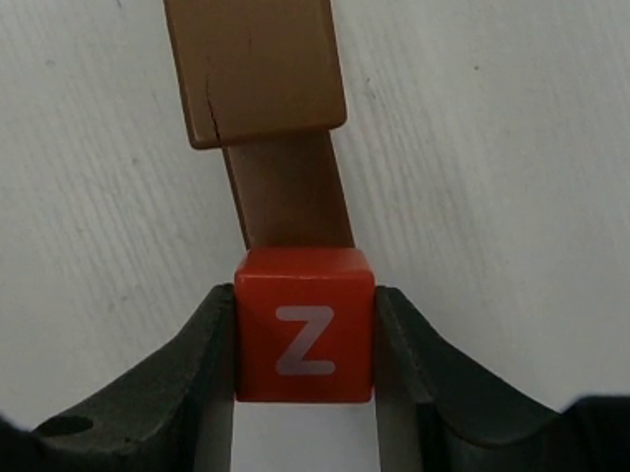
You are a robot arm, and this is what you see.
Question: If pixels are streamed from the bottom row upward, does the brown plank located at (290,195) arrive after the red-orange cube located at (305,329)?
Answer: yes

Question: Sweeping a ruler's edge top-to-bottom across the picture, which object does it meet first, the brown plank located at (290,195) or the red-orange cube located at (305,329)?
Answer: the brown plank

